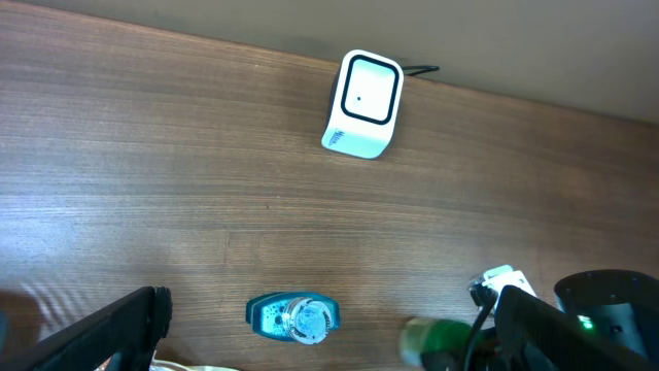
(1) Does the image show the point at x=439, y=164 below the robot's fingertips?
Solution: No.
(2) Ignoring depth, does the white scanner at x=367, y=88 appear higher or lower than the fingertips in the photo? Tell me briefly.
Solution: In the photo, the white scanner at x=367, y=88 appears higher than the fingertips.
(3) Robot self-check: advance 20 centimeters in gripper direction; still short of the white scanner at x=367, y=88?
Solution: Yes
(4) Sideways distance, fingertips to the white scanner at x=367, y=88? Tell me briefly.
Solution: Close to 4.9 centimeters to the right.
